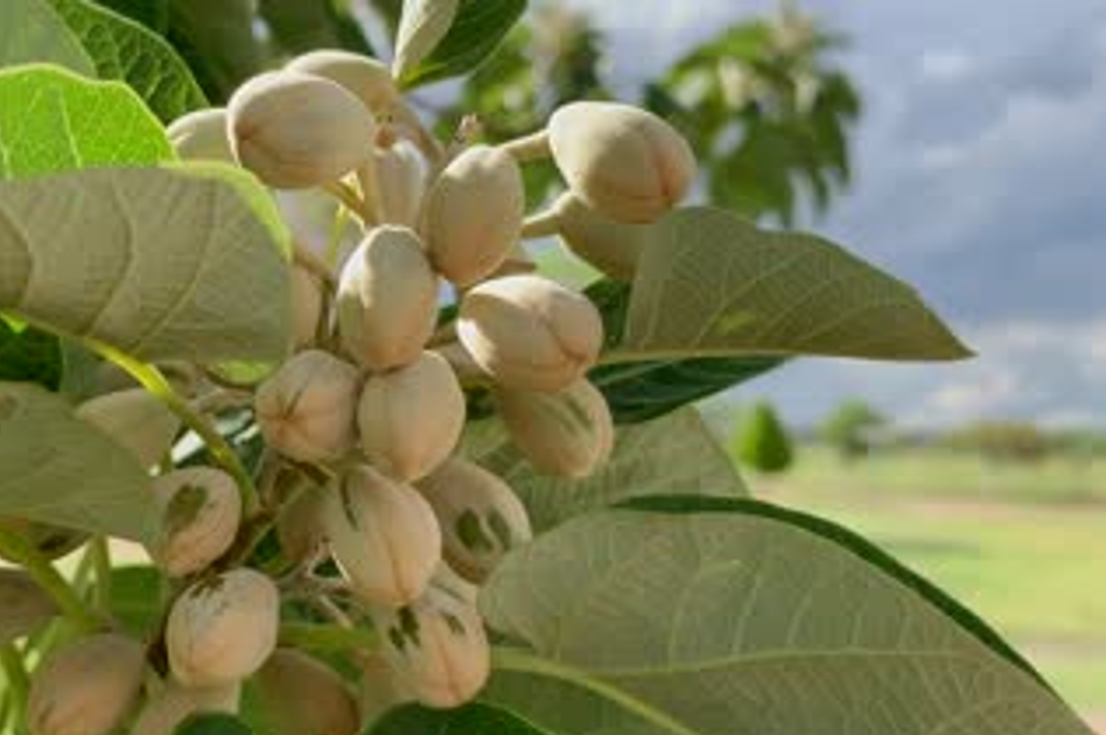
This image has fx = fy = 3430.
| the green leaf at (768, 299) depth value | 44.0 cm |
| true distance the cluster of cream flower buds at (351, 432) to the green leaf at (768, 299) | 6.0 cm |
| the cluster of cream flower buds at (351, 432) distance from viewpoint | 42.0 cm |
